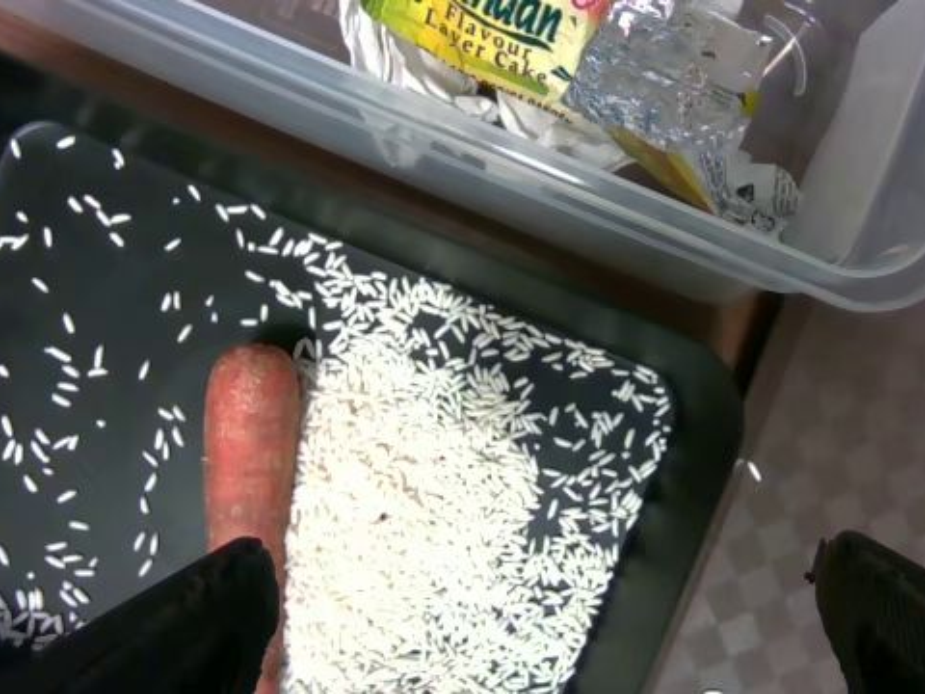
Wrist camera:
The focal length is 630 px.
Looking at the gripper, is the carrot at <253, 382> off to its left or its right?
left
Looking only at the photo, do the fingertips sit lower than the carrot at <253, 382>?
yes
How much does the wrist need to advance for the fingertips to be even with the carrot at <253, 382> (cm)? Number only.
9.2
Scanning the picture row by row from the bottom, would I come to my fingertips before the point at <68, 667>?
no
